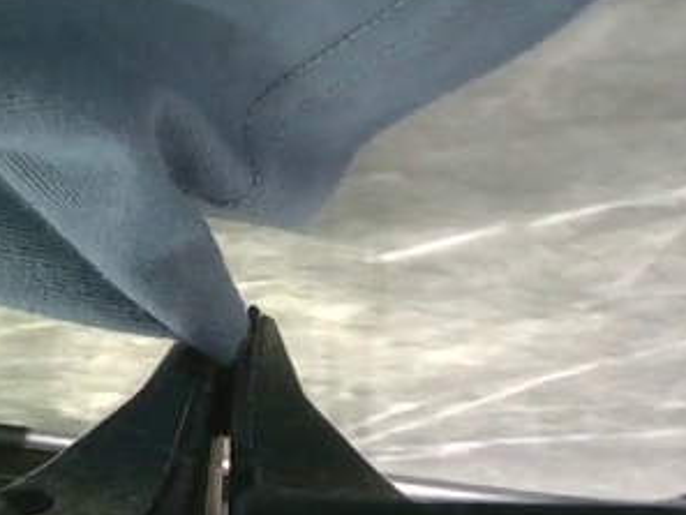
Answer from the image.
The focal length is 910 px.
Prompt: Tell me the distance from the camera to pixel (289,158). Give it in cm.
Response: Roughly 13.9 cm.

Prompt: Tell me the distance from the camera to pixel (287,305). Give it in cm.
Response: Roughly 19.3 cm.

Prompt: Tell me the distance from the camera to pixel (324,248). Give it in cm.
Response: Roughly 17.1 cm.

Prompt: Tell me the distance from the camera to pixel (576,292). Give it in cm.
Response: Roughly 19.0 cm.

Prompt: Tell me the distance from the camera to pixel (481,400). Give it in cm.
Response: Roughly 24.9 cm.

